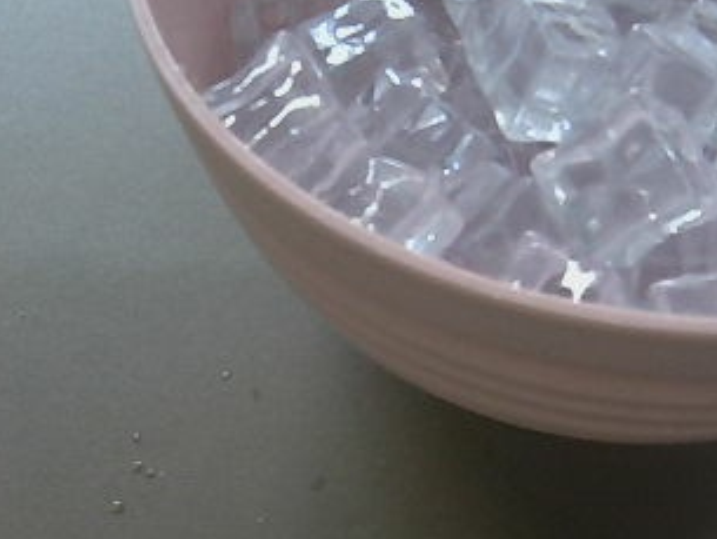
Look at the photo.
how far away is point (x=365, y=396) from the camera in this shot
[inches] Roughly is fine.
10

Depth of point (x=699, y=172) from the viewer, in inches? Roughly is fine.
8

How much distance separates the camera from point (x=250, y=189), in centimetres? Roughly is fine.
18

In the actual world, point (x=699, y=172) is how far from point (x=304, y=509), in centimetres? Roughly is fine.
11

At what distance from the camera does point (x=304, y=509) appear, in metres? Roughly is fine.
0.24

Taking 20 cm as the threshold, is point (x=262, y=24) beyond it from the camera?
Yes

